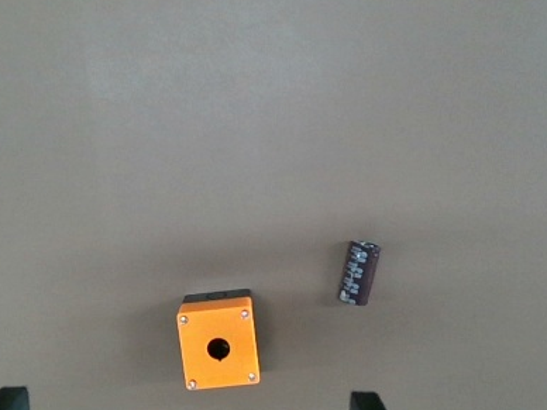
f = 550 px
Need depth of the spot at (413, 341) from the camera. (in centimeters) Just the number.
59.7
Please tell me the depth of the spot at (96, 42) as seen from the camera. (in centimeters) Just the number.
53.2
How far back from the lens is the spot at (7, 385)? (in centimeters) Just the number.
58.1
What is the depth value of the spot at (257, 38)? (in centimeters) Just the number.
54.1
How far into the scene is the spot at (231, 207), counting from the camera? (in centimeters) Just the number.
56.5
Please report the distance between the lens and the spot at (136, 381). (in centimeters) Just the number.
58.8
